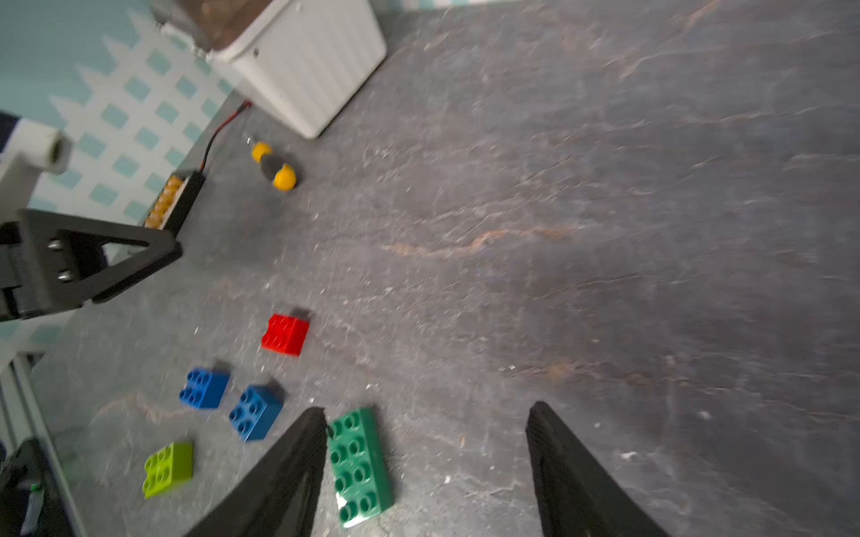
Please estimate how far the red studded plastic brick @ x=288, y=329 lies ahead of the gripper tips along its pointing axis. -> Close to 0.164 m.
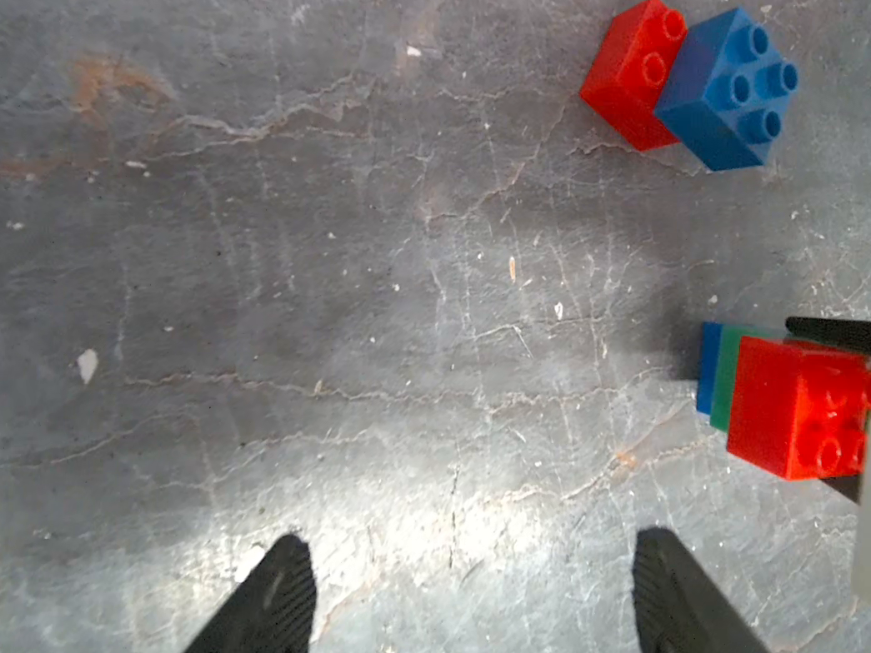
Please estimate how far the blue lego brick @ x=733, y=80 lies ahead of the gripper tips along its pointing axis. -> Close to 0.097 m.
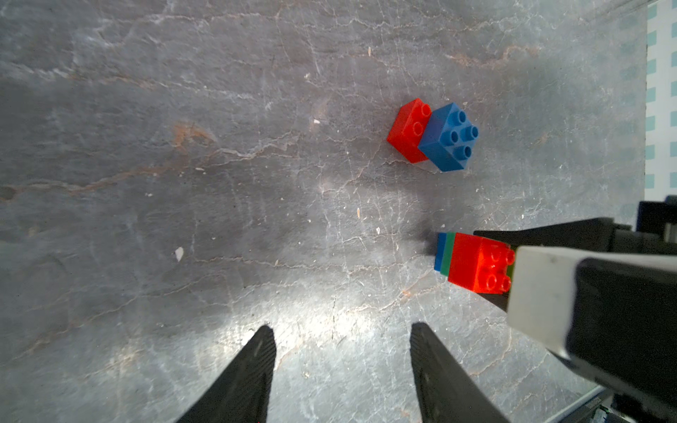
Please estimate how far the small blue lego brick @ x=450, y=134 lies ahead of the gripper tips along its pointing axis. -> Close to 0.097 m.
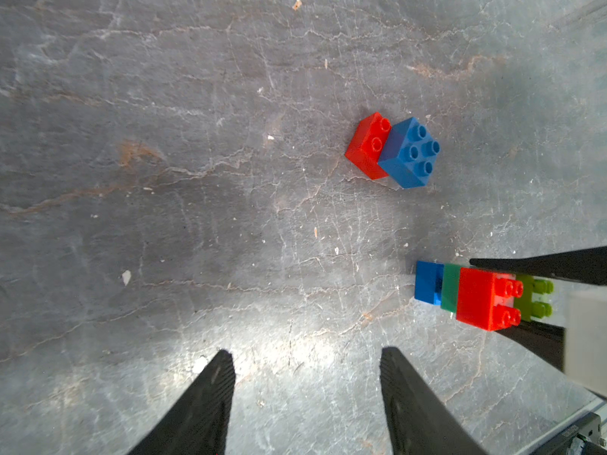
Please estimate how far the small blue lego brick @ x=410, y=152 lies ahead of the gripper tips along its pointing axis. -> Close to 0.101 m.
